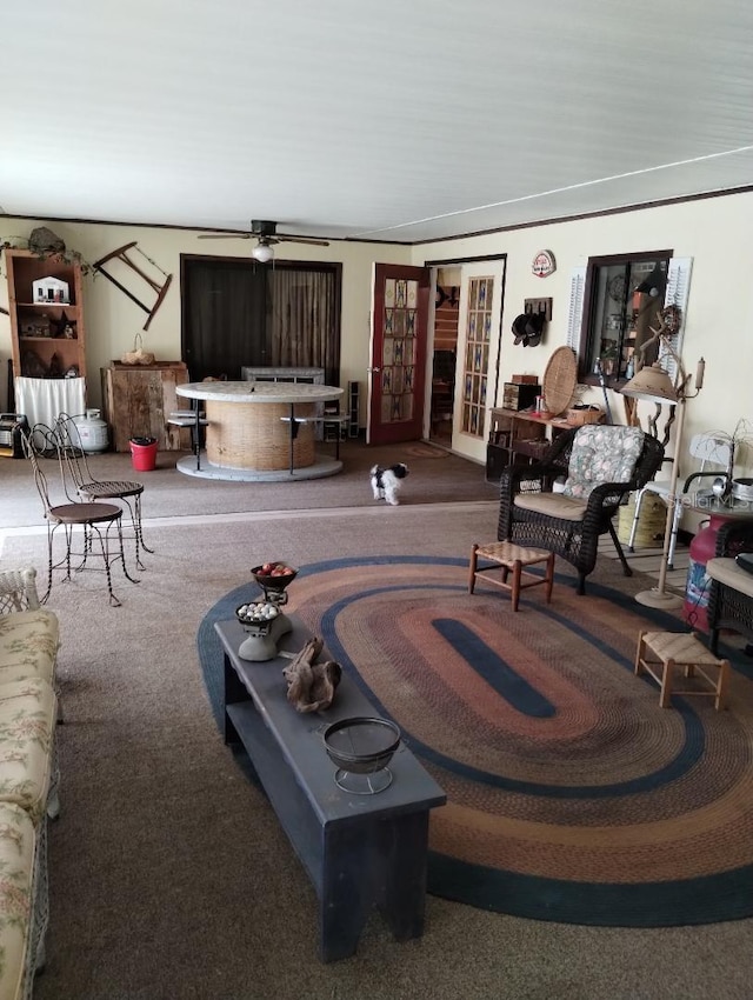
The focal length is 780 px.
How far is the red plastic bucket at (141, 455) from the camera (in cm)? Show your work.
Endpoints: (142, 438), (142, 472)
Actual size ~ 32.7 cm
Apparent size = 472 - 438 = 34 px
Depth = focal length * actual size / apparent size = 780 * 32.7 / 34 = 750.2 cm
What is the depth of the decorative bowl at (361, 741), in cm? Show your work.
Endpoints: (322, 740), (401, 740)
Actual size ~ 20.7 cm
Apparent size = 401 - 322 = 79 px
Depth = focal length * actual size / apparent size = 780 * 20.7 / 79 = 204.4 cm
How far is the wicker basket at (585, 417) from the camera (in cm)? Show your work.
Endpoints: (565, 418), (605, 415)
Actual size ~ 32.2 cm
Apparent size = sqrt((605 - 565)**2 + (418 - 415)**2) = 40 px
Depth = focal length * actual size / apparent size = 780 * 32.2 / 40 = 627.9 cm
